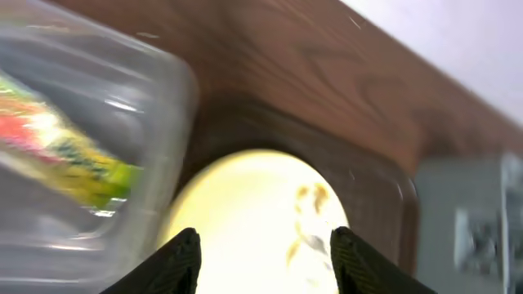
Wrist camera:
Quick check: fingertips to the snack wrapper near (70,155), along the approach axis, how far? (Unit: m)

0.086 m

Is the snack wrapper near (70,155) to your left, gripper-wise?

Yes

